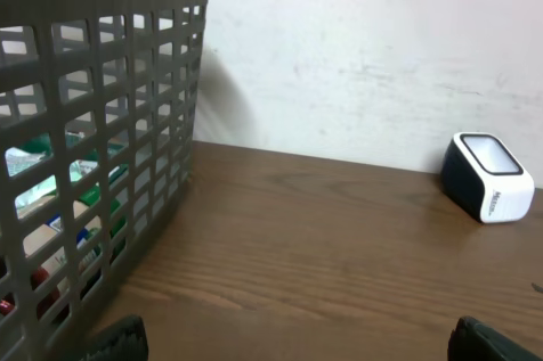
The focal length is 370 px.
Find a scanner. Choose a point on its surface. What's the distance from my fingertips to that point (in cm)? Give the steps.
Where the fingertips would meet: at (292, 336), depth ≈ 9.5 cm
Scanner: at (488, 178), depth ≈ 47.5 cm
Forward = object depth − fingertip depth = 47.5 − 9.5 = 38.0 cm
Right of the fingertips ≈ 24.9 cm
Down from the fingertips ≈ -6.9 cm
Distance = √(forward² + right² + down²) = √(38.0² + 24.9² + (-6.9)²) = 46.0 cm
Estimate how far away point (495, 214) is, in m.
0.490
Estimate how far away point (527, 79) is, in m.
0.540
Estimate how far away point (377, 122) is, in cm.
58.3
